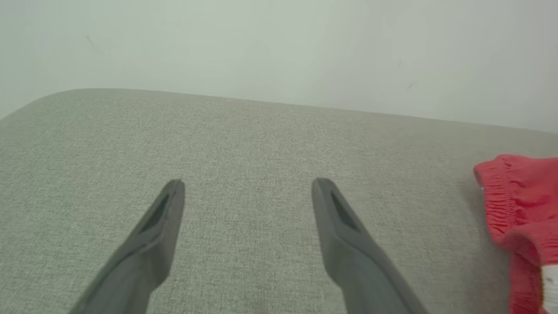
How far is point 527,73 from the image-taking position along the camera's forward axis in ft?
2.044

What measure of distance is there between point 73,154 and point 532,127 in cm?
80.0

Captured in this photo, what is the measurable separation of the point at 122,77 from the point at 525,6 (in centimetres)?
71.1

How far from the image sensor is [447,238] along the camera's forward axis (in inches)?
9.63

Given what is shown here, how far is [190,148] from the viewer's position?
305 mm

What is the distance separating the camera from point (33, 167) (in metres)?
0.259

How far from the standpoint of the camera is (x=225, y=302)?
0.590 ft

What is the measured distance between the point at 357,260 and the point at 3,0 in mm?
725

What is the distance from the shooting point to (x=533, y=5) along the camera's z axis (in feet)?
1.863

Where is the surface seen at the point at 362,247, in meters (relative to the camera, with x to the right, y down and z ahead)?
(0.021, 0.023, 0.081)

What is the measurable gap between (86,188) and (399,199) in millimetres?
259

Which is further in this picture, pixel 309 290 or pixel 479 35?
pixel 479 35

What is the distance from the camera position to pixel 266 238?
222 mm

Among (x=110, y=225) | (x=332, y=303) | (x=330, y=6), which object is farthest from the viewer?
(x=330, y=6)

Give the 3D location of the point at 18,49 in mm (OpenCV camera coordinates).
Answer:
(-487, -205, 549)

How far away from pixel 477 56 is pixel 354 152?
0.421 metres

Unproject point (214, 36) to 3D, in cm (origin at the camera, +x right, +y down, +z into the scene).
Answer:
(-11.3, -21.2, 56.4)

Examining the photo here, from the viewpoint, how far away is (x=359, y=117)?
436 mm

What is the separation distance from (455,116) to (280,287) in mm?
596

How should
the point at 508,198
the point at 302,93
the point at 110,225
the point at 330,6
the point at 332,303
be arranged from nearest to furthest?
the point at 332,303
the point at 110,225
the point at 508,198
the point at 330,6
the point at 302,93

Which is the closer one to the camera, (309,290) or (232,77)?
(309,290)

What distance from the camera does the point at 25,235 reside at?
196mm

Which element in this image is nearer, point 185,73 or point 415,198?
point 415,198
